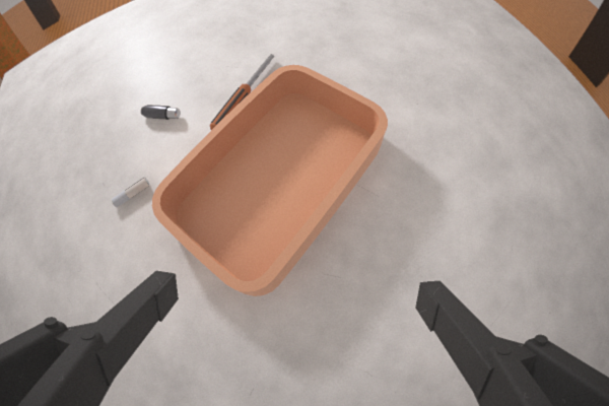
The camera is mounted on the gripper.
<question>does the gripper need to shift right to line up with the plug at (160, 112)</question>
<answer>No</answer>
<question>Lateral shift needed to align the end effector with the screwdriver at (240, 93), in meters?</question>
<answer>left by 0.066</answer>
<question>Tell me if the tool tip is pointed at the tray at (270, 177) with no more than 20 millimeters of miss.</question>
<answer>No</answer>
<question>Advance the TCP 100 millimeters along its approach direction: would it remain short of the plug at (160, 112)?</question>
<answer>Yes</answer>
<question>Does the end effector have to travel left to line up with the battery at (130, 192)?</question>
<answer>Yes</answer>
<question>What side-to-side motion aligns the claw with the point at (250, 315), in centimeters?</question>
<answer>left by 4.1</answer>
